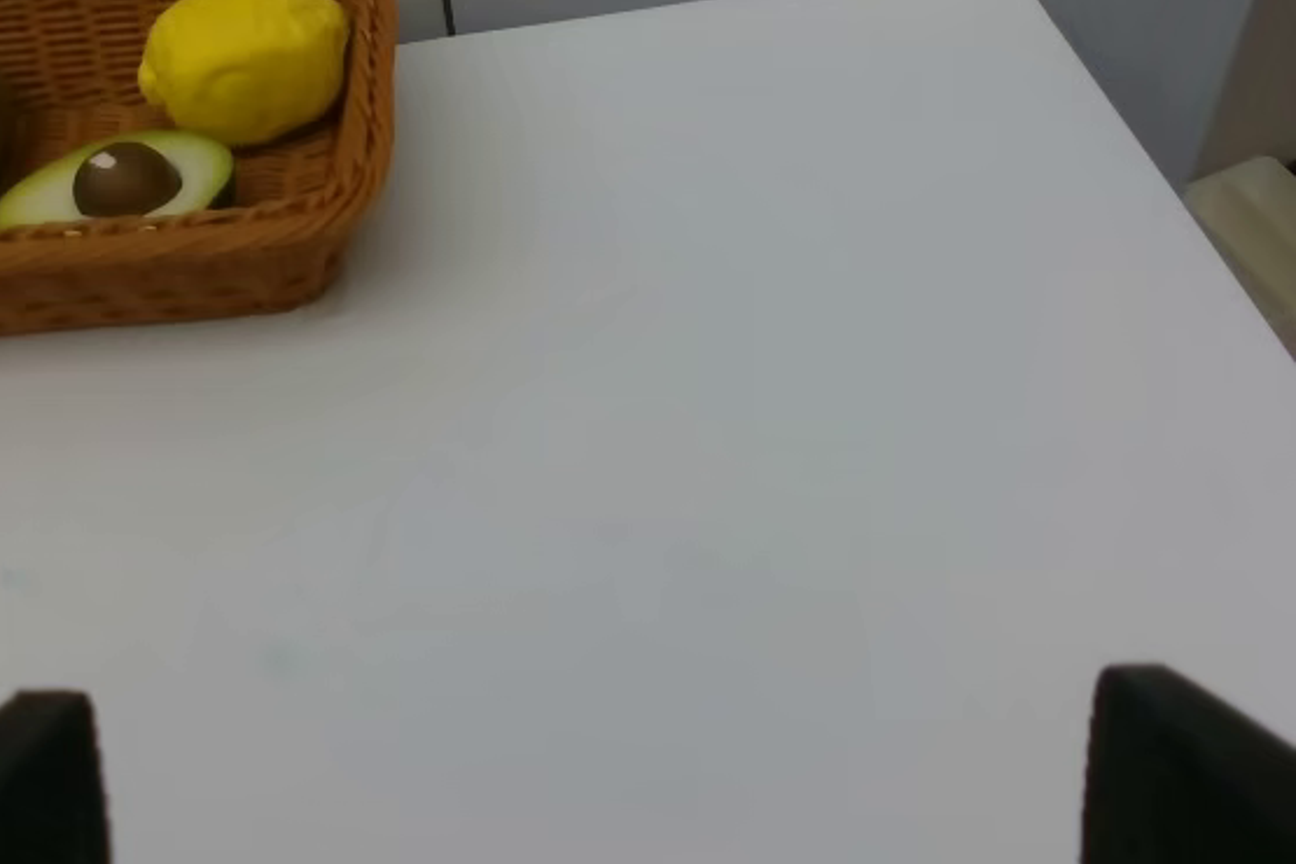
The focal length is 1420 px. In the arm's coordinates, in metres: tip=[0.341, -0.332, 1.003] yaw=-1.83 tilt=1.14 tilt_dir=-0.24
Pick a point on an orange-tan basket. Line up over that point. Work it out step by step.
Orange-tan basket: at (85, 253)
Where the gripper would land: below the picture
Error right in the picture ≈ -0.164 m
Error up in the picture ≈ 0.314 m
Picture right, in the arm's axes = (cos(yaw), sin(yaw)) = (cos(-1.83), sin(-1.83)) = (-0.256, -0.967)
Picture up, in the arm's axes = (-sin(yaw), cos(yaw)) = (0.967, -0.256)
Move = error right × picture right + error up × picture up = -0.164 × (-0.256, -0.967) + 0.314 × (0.967, -0.256) = (0.346, 0.078) m
Target = tip + move = (0.341, -0.332) + (0.346, 0.078) = (0.687, -0.254) m
Distance to move = √(0.346² + 0.078²) = 0.355 m
Lined up before moving (within 0.02 m)? 0.355 ≥ 0.02, so no
